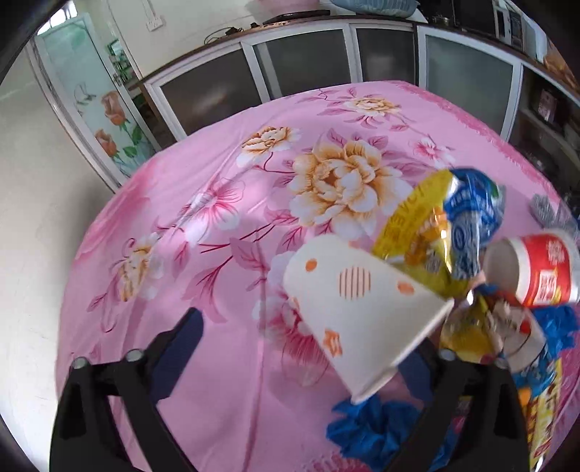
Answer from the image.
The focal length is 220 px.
Prompt: Which object, point 457,265 or point 215,353, has more distance to the camera? Answer in a sentence.
Response: For point 457,265 versus point 215,353, the deeper object is point 215,353.

Prompt: Estimate the distance between the camera and point 421,266. Answer in centimeters. Round it. Answer in a sentence.
Response: From the lens, point 421,266 is about 13 centimetres away.

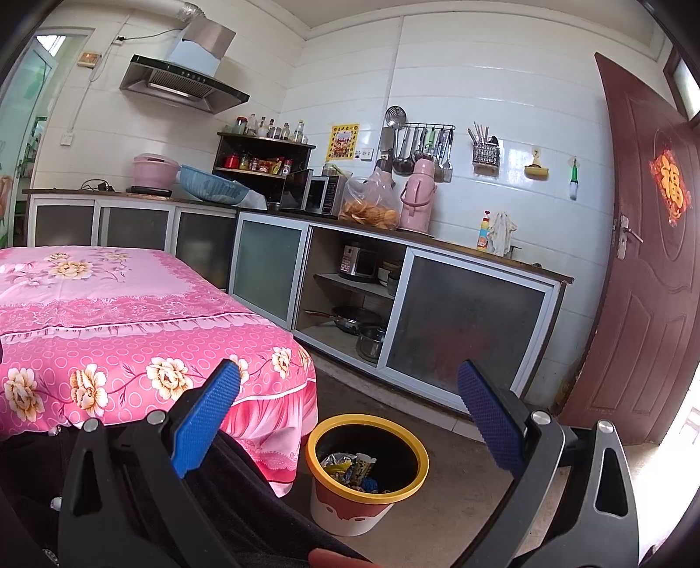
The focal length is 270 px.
Prompt: Which object, point 392,112 or point 527,422, has more distance to the camera? Answer in a sentence.
Response: For point 392,112 versus point 527,422, the deeper object is point 392,112.

Prompt: Estimate the distance between the camera and point 554,185. Answer in centimeters. Round it. Answer in a sentence.
Response: From the lens, point 554,185 is about 112 centimetres away.

